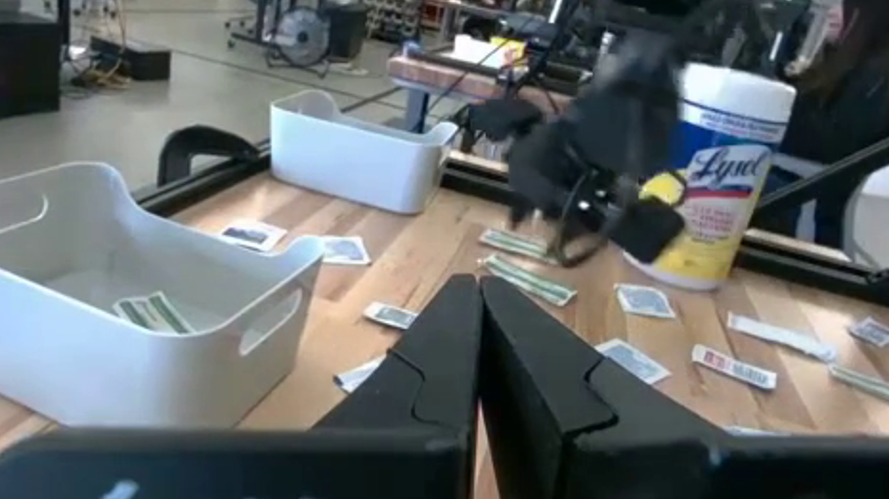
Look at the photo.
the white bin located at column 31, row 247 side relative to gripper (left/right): left
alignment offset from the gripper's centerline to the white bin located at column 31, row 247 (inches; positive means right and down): -10.4, 4.0
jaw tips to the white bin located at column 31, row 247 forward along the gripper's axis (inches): 10.3
